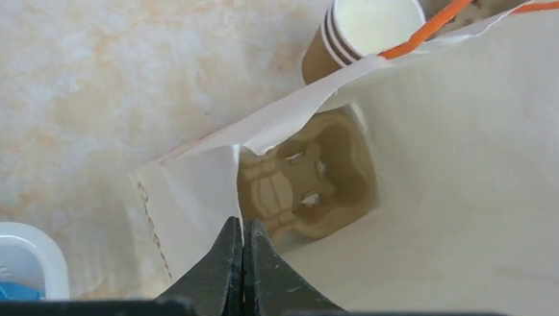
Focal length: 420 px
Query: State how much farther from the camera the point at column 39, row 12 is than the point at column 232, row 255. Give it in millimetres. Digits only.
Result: 291
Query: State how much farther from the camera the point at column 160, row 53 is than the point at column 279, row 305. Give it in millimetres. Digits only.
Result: 350
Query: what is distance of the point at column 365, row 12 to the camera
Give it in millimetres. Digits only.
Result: 375
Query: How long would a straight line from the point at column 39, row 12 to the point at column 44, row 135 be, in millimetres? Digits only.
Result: 130
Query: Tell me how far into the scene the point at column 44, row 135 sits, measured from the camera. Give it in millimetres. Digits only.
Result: 366
